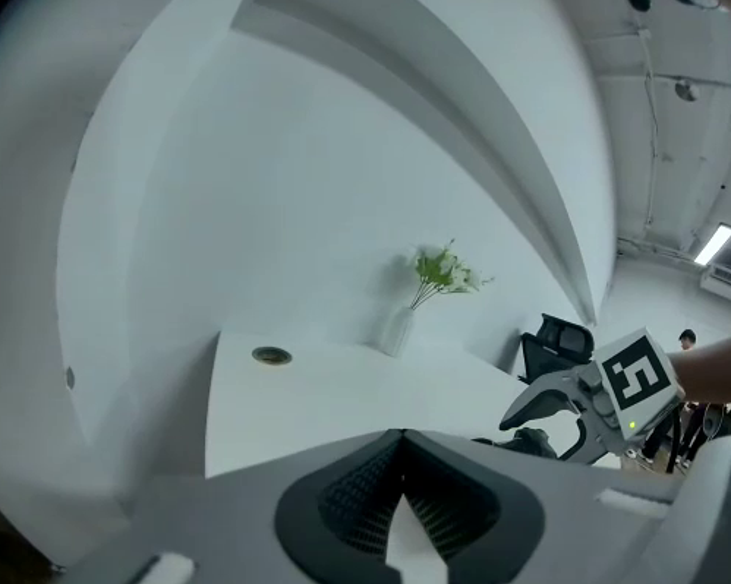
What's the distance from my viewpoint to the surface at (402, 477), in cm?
Roughly 8.5 cm
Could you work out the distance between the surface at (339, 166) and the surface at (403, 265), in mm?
Roughly 276 mm
